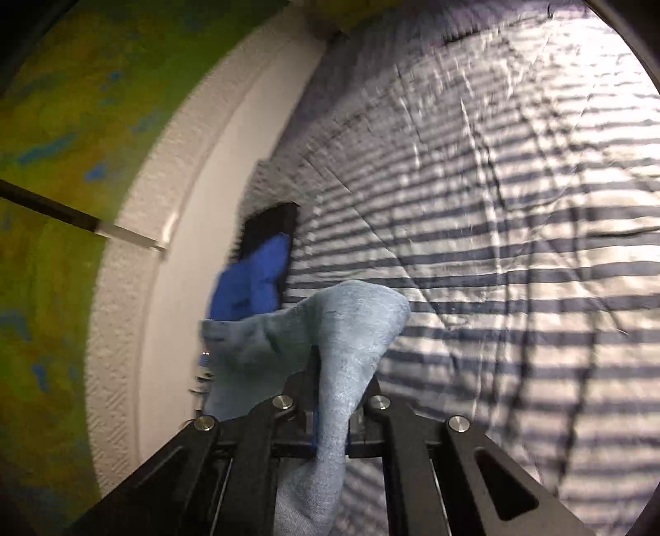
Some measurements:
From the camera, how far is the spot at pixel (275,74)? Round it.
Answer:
Maybe 81 centimeters.
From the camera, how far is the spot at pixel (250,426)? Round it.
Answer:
Maybe 6 centimeters.
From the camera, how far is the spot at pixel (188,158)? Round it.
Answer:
Maybe 63 centimeters.
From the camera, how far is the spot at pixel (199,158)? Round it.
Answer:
Maybe 65 centimeters.
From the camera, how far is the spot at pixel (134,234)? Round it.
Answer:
Maybe 54 centimeters.
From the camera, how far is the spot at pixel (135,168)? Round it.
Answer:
Maybe 52 centimeters.
